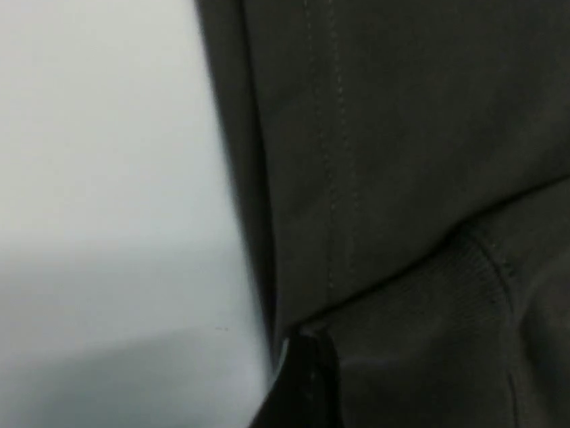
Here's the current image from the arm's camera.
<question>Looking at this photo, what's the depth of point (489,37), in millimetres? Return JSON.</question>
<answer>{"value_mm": 160}</answer>
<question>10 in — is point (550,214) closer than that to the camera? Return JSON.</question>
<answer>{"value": true}</answer>
